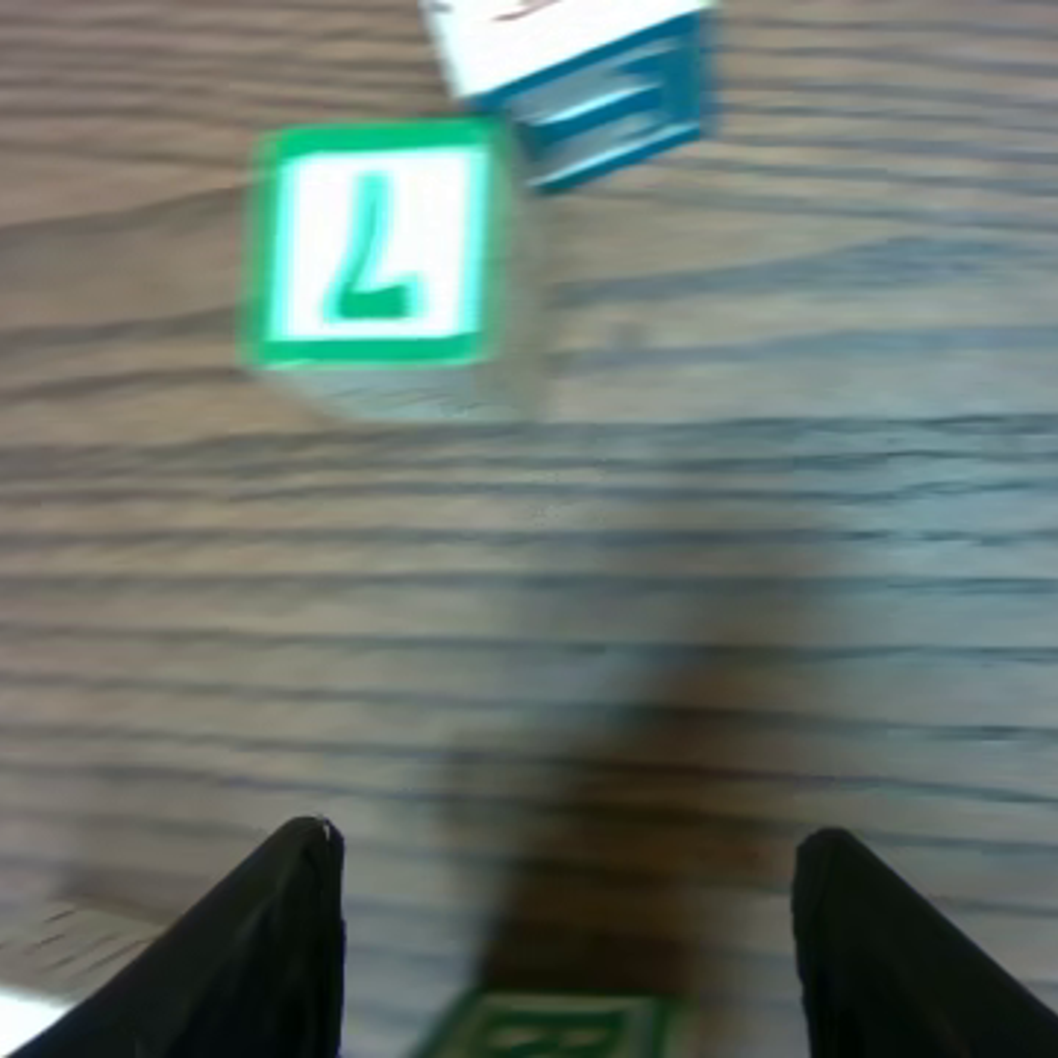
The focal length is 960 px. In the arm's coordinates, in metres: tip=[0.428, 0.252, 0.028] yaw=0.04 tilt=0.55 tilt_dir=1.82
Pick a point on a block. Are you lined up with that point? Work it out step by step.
Block: at (589, 69)
Spot straight below the gripper: (628, 810)
Offset right in the image ~ -0.002 m
Offset up in the image ~ 0.091 m
Image right, in the arm's axes = (cos(yaw), sin(yaw)) = (cos(0.04), sin(0.04)) = (0.999, 0.040)
Image up, in the arm's axes = (-sin(yaw), cos(yaw)) = (-0.040, 0.999)
Move = offset right * image right + offset up * image up = -0.002 * (0.999, 0.040) + 0.091 * (-0.040, 0.999) = (-0.006, 0.091) m
New position = tip + move = (0.428, 0.252) + (-0.006, 0.091) = (0.422, 0.343) m
Length of the move = sqrt((-0.006)**2 + 0.091**2) = 0.091 m
Lined up (within 0.02 m)? 0.091 >= 0.02, so no
